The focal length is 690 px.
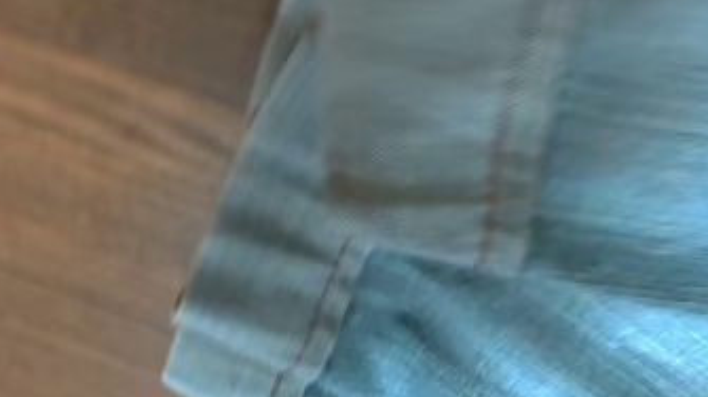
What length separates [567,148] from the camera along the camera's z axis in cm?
13.1

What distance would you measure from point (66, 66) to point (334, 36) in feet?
0.209

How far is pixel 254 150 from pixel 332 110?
0.87 inches

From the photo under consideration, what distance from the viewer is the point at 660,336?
0.150 metres

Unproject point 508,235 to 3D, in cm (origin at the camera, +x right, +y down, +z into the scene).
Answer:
(3.1, 0.8, 14.1)

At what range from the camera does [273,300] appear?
16.0cm

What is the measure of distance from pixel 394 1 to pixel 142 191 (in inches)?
3.10

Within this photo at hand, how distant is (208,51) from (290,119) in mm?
22

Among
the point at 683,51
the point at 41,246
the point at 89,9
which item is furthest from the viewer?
the point at 41,246

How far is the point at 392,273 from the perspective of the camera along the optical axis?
0.503ft

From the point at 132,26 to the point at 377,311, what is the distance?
0.082 metres

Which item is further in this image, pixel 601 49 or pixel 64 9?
pixel 64 9

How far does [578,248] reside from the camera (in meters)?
0.141

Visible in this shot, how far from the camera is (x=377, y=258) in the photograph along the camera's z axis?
0.151 m

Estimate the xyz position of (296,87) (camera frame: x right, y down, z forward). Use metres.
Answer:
(-0.012, -0.022, 0.140)

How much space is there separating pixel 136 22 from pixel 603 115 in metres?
0.095

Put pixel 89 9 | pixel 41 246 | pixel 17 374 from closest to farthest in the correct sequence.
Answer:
pixel 89 9
pixel 41 246
pixel 17 374

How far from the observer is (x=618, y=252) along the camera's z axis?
0.139 m

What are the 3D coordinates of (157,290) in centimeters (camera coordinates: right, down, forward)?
(-5.4, 2.5, 18.5)

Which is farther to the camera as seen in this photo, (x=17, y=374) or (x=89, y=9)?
(x=17, y=374)

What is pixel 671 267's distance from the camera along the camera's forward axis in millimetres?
138

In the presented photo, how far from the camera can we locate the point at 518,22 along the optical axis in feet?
0.415

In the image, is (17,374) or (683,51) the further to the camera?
(17,374)
